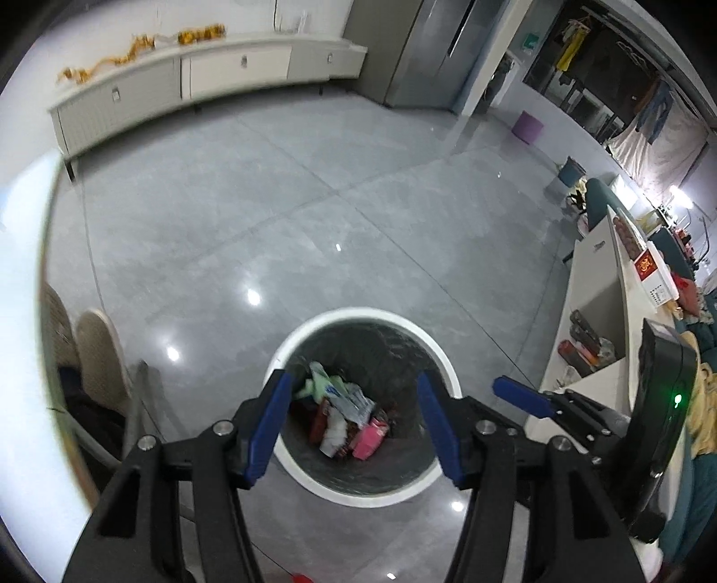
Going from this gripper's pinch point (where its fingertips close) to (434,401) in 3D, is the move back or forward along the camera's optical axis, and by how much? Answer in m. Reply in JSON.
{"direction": "back", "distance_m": 0.037}

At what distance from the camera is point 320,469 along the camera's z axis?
0.315 metres

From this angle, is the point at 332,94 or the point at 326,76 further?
the point at 332,94

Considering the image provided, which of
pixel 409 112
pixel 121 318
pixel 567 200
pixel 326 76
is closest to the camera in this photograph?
pixel 121 318

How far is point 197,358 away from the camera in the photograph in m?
0.506

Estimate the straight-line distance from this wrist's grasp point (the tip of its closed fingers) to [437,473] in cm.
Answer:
23.5

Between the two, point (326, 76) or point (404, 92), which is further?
point (404, 92)

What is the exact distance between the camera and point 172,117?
0.934 m

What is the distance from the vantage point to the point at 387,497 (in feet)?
0.796

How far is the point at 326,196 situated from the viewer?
2.799 feet

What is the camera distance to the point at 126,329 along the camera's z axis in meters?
0.480

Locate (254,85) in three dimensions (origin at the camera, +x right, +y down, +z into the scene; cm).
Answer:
(-52.5, -113.0, 103.7)

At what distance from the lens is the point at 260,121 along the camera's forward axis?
3.407ft

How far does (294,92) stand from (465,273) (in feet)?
4.932

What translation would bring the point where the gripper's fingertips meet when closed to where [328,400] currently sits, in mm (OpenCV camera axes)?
(-44, 129, 309)

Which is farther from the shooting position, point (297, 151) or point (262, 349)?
point (297, 151)

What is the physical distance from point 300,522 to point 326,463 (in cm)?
19.2

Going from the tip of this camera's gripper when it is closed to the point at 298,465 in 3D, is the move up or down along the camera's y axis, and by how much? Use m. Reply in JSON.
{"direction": "down", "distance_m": 0.136}

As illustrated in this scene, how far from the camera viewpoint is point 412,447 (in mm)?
354

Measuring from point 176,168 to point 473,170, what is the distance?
145.7cm

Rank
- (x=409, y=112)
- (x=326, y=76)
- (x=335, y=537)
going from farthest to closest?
(x=409, y=112) > (x=326, y=76) > (x=335, y=537)

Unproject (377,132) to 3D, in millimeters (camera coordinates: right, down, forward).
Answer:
(121, -881, 1234)

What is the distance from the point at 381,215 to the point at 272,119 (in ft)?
2.590

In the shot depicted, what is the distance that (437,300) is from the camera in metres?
0.747

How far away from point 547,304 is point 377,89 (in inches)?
64.07

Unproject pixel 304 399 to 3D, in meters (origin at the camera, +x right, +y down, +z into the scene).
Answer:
(-0.085, 0.166, 0.445)

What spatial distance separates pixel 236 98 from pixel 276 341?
1.447 metres
